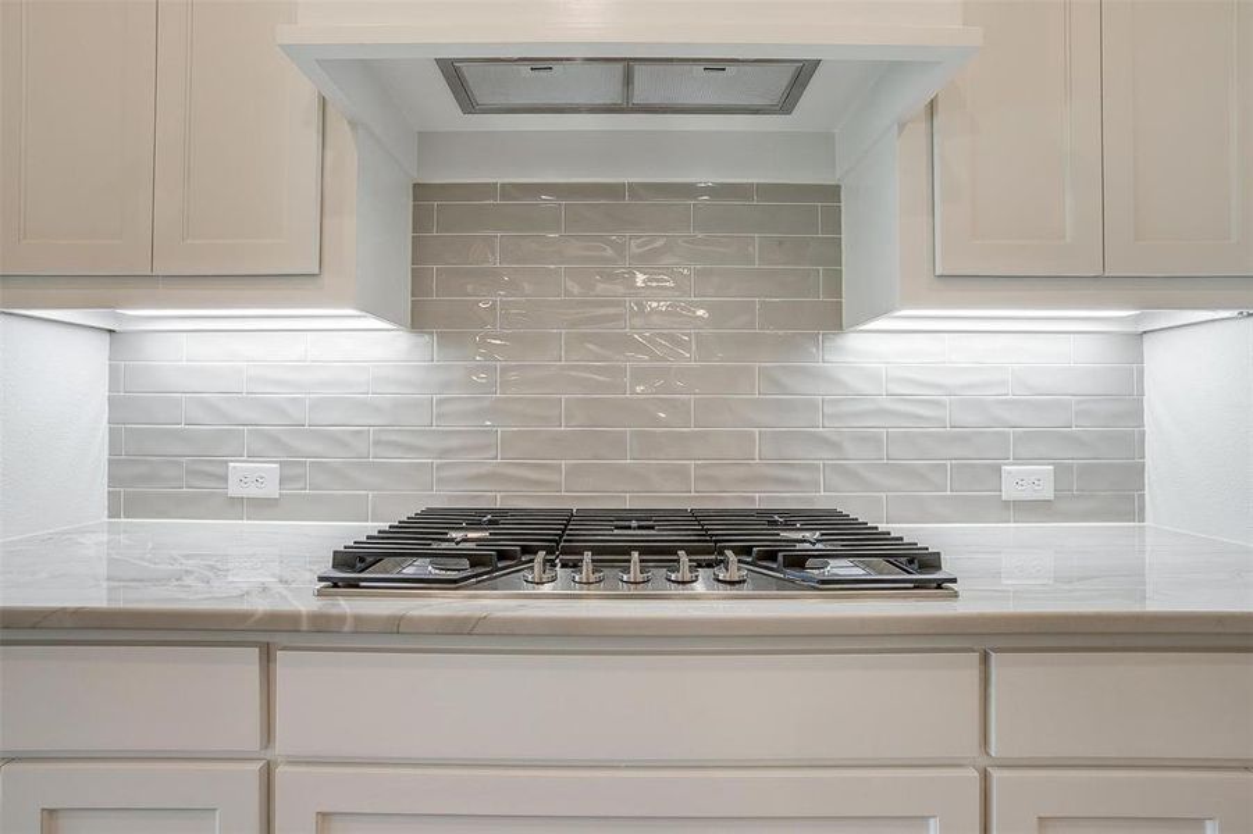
From the viewpoint of this photo, the glossy tile seen at (x=627, y=281) is 7.0 feet away.
The camera depth at the stainless steel gas cooktop is 4.9 feet.
The vector from the drawer front seen at (x=627, y=706) to the spot at (x=575, y=15) has a length of 3.5 feet.
Of the drawer front seen at (x=627, y=706) and the hood vent filter, the more distant from the viewpoint is the hood vent filter.
Going straight from the glossy tile seen at (x=627, y=281) to the hood vent filter seen at (x=626, y=84) covers 1.5 feet.
